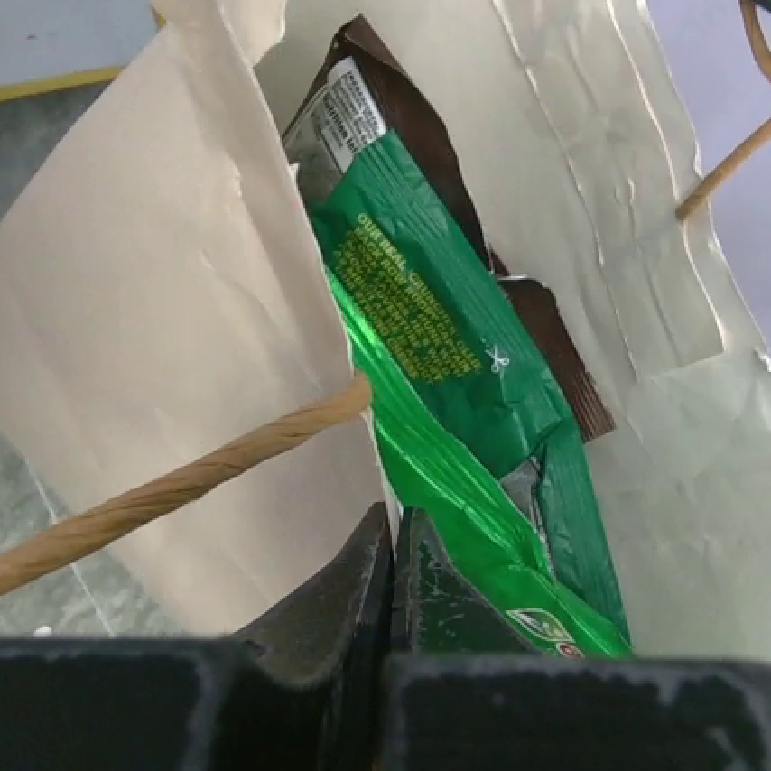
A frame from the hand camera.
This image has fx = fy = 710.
Along where the gripper points, the separation between its tips and the brown packet at 363,96 is 12.2 cm.
The left/right displacement of the brown packet at 363,96 relative to the tool tip is 2.2 cm to the left.
